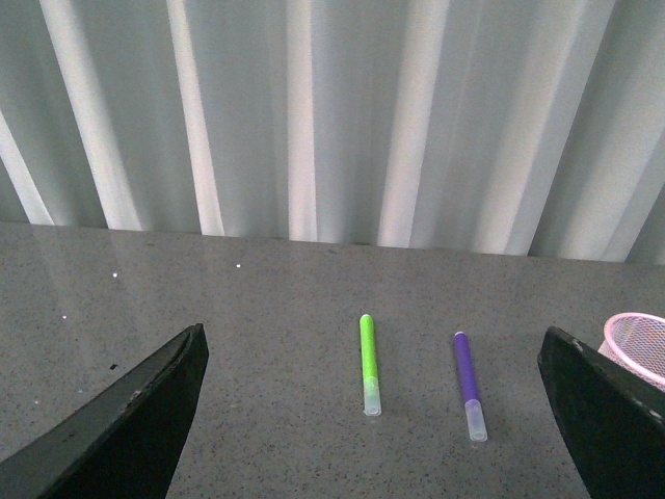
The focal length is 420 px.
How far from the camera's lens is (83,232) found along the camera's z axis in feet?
2.258

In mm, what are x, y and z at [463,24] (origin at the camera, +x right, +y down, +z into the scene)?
(163, -286, 509)

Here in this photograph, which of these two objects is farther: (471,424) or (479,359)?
(479,359)

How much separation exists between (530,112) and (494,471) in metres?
0.451

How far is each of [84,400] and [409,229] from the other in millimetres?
483

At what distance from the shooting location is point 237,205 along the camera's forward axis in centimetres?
67.7

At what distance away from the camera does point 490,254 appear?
26.96 inches

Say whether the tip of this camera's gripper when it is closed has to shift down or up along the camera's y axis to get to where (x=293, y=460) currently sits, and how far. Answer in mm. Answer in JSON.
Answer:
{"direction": "down", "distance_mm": 155}

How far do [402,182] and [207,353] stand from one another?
1.778 ft

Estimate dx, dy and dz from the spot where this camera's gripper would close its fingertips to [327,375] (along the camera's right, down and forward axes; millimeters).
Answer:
(-13, 107, 339)

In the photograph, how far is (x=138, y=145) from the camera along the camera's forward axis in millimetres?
641

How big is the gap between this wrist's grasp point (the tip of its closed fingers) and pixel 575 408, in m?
0.046

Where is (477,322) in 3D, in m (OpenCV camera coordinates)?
(0.185, 0.086, 0.527)

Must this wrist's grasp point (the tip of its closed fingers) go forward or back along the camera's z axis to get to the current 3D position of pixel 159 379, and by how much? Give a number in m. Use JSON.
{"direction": "back", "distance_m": 0.025}

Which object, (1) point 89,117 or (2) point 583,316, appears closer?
(2) point 583,316

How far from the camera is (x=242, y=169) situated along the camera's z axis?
652 millimetres

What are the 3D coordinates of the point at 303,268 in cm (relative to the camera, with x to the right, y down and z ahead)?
(-4.2, 2.0, 62.0)

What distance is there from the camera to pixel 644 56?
1.730 ft

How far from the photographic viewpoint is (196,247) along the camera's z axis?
0.662 m

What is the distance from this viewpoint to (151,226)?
71.8cm

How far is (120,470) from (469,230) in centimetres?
69.2

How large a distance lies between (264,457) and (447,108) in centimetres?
48.1

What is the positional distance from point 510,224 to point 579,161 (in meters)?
0.135

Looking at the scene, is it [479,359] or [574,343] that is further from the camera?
[479,359]

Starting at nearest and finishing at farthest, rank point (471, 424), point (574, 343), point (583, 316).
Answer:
point (574, 343) → point (471, 424) → point (583, 316)

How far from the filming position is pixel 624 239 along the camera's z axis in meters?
0.657

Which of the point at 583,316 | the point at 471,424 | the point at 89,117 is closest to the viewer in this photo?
the point at 471,424
